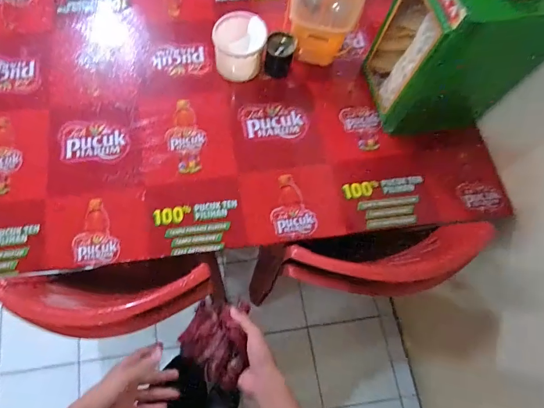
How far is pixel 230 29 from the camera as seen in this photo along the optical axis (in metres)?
0.886

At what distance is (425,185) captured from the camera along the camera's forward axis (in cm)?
92.0

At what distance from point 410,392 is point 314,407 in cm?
36.9

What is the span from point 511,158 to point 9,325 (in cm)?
186.8

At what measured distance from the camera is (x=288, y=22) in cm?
91.1

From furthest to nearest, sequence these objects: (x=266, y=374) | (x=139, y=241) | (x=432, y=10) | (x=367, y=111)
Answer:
1. (x=367, y=111)
2. (x=139, y=241)
3. (x=432, y=10)
4. (x=266, y=374)

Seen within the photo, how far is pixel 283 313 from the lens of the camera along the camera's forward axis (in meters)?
1.511

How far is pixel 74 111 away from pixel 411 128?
2.718 feet

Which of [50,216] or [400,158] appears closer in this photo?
[50,216]

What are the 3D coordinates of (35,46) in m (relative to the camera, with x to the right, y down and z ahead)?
(-0.641, -0.425, 0.928)

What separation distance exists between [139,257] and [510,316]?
0.916 meters

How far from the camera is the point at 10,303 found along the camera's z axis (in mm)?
597

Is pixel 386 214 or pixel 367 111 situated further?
pixel 367 111

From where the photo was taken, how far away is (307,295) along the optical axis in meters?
1.518

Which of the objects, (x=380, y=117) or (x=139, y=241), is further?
(x=380, y=117)

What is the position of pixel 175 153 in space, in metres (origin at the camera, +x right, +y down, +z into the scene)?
(-0.239, -0.123, 0.872)

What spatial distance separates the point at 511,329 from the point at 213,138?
2.924 feet

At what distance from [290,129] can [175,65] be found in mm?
358

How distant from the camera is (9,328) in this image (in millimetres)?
1452

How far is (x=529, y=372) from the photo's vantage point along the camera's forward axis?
0.949 metres

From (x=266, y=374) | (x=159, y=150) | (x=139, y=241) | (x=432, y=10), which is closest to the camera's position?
(x=266, y=374)

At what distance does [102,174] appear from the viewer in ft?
2.687

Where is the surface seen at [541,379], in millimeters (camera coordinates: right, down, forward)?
(620, 408, 917)
